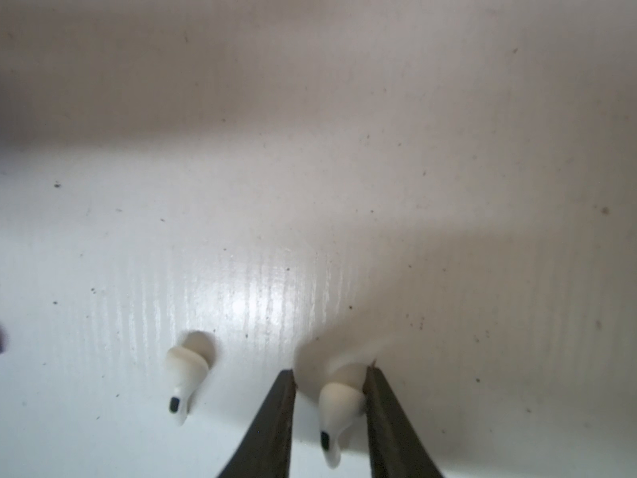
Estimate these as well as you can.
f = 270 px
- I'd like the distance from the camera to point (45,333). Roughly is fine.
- roughly 12 cm
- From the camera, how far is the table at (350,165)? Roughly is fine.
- roughly 9 cm
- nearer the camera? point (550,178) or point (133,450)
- point (550,178)
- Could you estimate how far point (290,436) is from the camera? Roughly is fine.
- roughly 9 cm
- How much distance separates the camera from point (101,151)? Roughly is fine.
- roughly 10 cm
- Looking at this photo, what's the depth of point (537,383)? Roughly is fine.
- roughly 9 cm
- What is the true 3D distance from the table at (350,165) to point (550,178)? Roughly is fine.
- roughly 6 cm
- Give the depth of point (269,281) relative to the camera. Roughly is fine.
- roughly 10 cm
